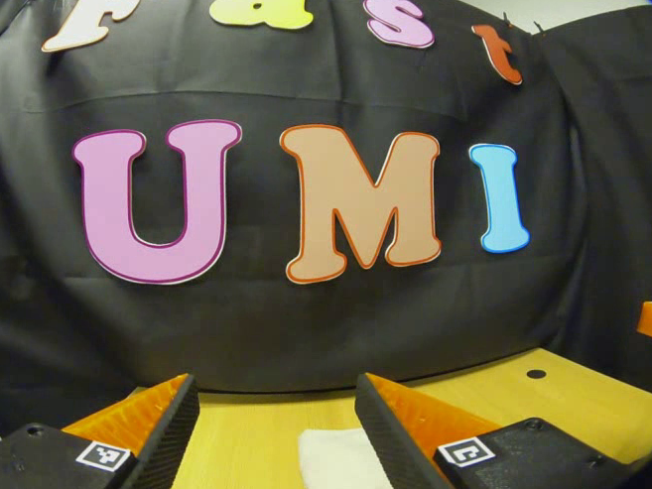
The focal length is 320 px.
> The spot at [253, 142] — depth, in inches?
20.1
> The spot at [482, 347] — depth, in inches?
26.6
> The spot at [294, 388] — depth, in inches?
24.2
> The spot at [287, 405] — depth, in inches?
23.4
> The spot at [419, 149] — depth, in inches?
23.4
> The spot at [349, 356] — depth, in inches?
24.1
